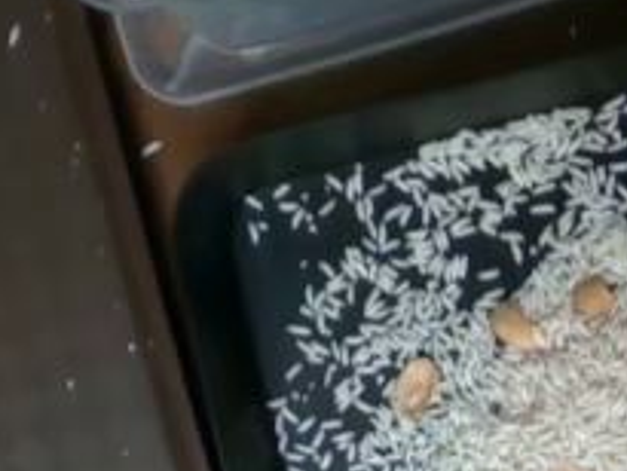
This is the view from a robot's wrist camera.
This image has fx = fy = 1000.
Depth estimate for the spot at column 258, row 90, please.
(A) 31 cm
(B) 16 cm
A

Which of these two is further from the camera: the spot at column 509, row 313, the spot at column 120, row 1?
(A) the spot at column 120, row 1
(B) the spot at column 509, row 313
B

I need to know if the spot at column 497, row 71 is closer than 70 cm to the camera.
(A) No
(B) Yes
B

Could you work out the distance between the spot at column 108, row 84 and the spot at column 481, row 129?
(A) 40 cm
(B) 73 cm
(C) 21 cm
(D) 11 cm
D

